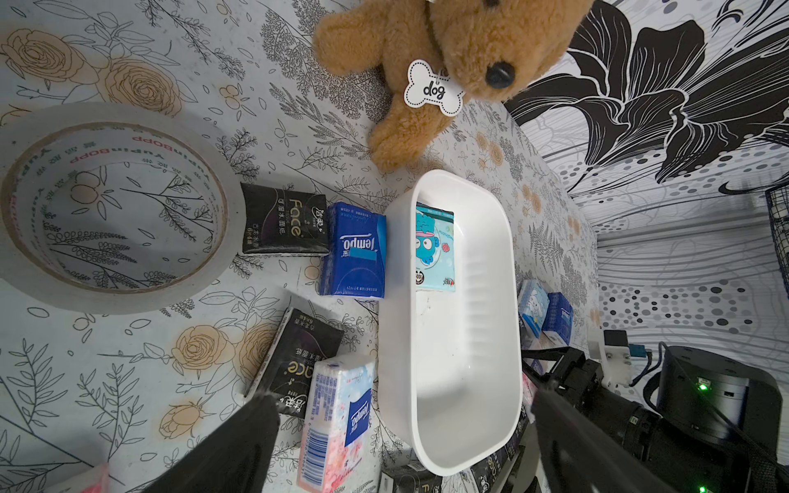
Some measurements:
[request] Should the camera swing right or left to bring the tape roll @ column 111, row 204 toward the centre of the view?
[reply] Left
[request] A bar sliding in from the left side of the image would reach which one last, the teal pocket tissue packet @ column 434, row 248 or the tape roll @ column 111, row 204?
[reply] The teal pocket tissue packet
